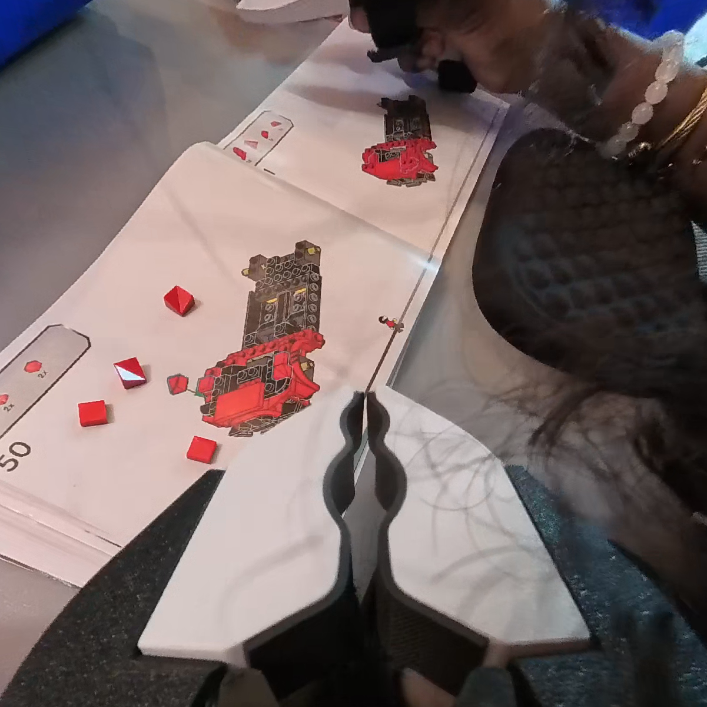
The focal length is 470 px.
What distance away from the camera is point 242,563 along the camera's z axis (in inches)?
2.85

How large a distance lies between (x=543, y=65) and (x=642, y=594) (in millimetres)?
316

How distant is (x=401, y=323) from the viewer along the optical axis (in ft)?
0.707

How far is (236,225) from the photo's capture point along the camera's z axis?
0.745 ft

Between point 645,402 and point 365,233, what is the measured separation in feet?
0.529

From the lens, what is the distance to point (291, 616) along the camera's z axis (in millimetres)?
63

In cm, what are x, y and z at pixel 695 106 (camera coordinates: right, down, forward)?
(19.1, -13.3, 28.1)

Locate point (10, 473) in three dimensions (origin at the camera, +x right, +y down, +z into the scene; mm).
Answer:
(-108, 39, 149)

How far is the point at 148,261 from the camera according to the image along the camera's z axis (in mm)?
207

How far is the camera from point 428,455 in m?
0.096

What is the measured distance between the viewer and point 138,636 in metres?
0.061

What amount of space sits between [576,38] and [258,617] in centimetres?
33.8

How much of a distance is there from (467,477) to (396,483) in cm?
1.4

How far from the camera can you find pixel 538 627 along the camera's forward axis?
0.060 m

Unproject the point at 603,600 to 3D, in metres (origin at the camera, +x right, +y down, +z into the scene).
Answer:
(0.037, 0.036, 0.063)

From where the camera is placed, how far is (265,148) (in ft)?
0.883
